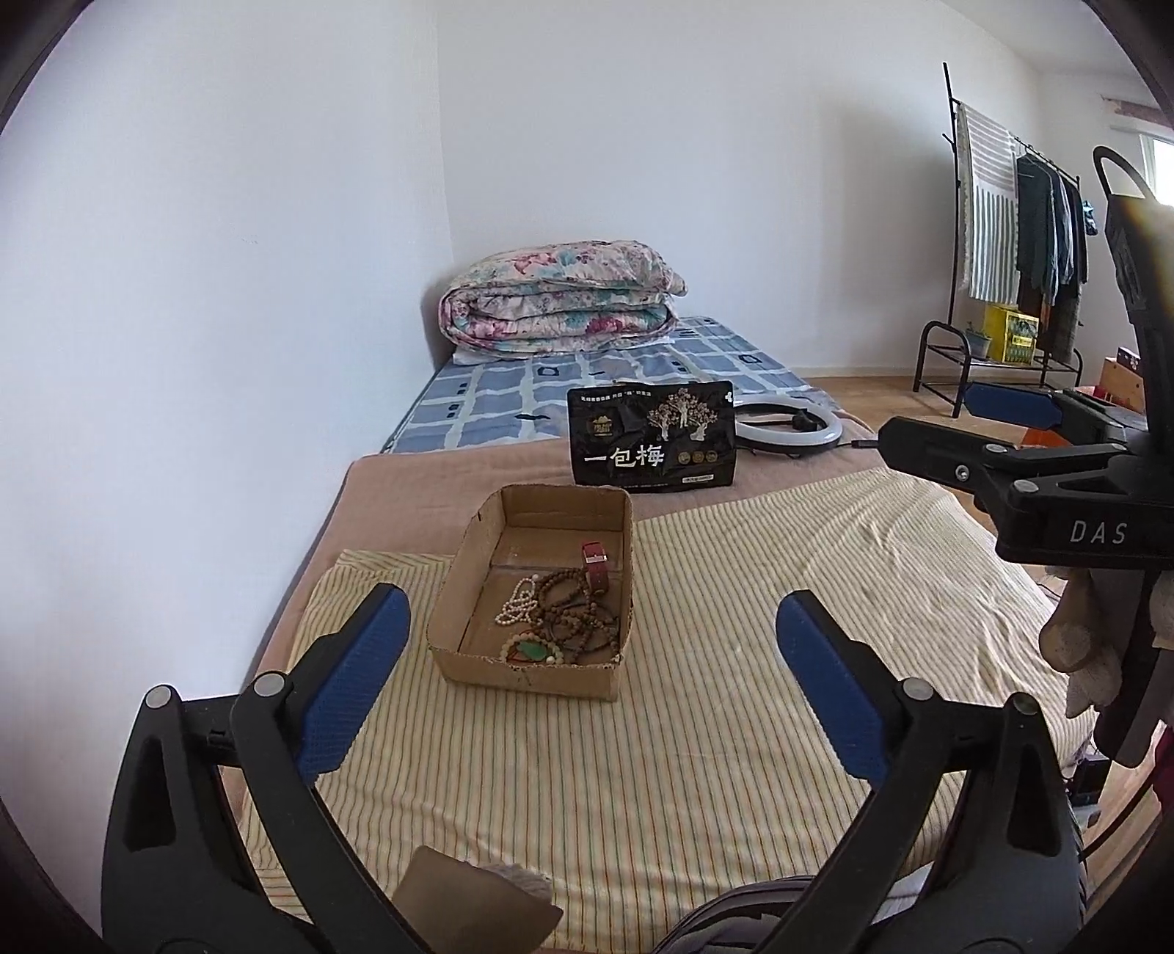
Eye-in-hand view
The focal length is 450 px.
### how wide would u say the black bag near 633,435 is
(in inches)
Approximately 5.9 inches.

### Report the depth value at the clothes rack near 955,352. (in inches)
Approximately 61.8 inches.

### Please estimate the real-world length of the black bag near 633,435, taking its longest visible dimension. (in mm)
Approximately 233 millimetres.

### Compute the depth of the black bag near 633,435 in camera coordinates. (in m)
Approximately 0.630 metres.

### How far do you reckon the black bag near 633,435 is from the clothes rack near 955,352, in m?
Approximately 1.979 metres.

